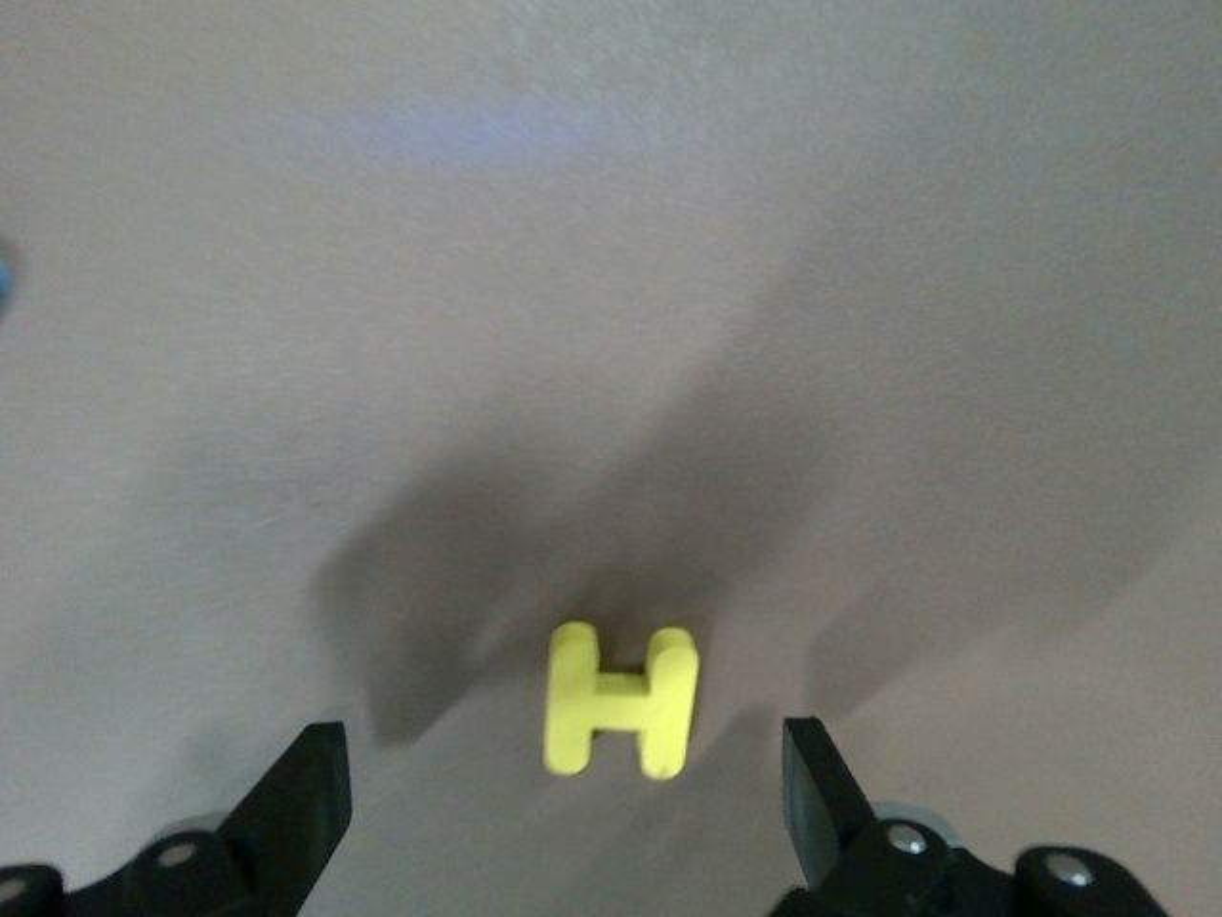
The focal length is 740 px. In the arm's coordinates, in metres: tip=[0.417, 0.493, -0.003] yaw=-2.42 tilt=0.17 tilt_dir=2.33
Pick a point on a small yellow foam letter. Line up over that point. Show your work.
Small yellow foam letter: at (652, 705)
Spot straight below the gripper: (566, 730)
Error right in the picture ≈ 0.018 m
Error up in the picture ≈ 0.012 m
Picture right, in the arm's axes = (cos(yaw), sin(yaw)) = (cos(-2.42), sin(-2.42)) = (-0.751, -0.661)
Picture up, in the arm's axes = (-sin(yaw), cos(yaw)) = (0.661, -0.751)
Move = error right * picture right + error up * picture up = 0.018 * (-0.751, -0.661) + 0.012 * (0.661, -0.751) = (-0.006, -0.021) m
Goal = tip + move = (0.417, 0.493) + (-0.006, -0.021) = (0.411, 0.472) m
Distance to move = sqrt((-0.006)^2 + (-0.021)^2) = 0.022 m
Already lined up (within 0.02 m)? 0.022 >= 0.02, so no
